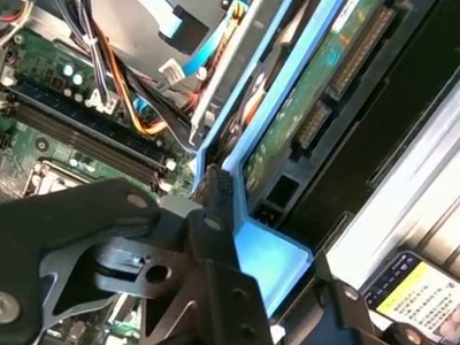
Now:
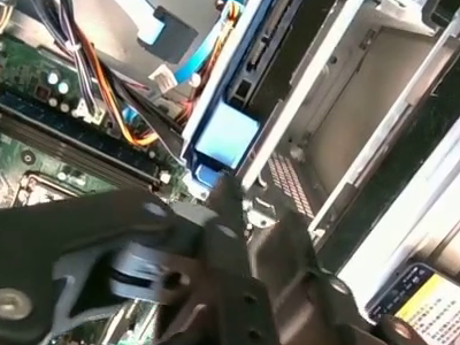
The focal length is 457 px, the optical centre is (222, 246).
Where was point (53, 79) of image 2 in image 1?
[68, 71]
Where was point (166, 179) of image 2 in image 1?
[171, 167]
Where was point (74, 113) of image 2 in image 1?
[87, 103]
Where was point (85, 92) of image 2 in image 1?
[100, 83]
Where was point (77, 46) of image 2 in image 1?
[94, 40]
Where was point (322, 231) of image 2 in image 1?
hidden
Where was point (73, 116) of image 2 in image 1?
[86, 106]
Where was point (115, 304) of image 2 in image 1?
on the gripper
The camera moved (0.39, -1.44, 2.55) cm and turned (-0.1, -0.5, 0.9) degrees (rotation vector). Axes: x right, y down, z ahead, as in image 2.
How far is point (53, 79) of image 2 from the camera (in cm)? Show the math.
Match in image 1: (68, 71)
Lens distortion: small
Without the rotation = (68, 71) rotated by (0.1, 0.5, -0.9) degrees = (70, 73)
Disparity in x = 70 - 53 = 17 px
Pixels from centre = 70 - 222 = -152 px
Depth = (focal length * move right - pixels from centre * move ahead) / disparity = (457 * 0.39 - (-152) * 2.55) / 17 = (178.23 - (-387.6)) / 17 = 565.83 / 17 = 33.3 cm
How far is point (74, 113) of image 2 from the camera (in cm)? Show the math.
Match in image 1: (87, 103)
Lens distortion: small
Without the rotation = (87, 103) rotated by (0.1, 0.5, -0.9) degrees = (89, 105)
Disparity in x = 89 - 74 = 15 px
Pixels from centre = 89 - 222 = -133 px
Depth = (focal length * move right - pixels from centre * move ahead) / disparity = (457 * 0.39 - (-133) * 2.55) / 15 = (178.23 - (-339.15)) / 15 = 517.38 / 15 = 34.5 cm
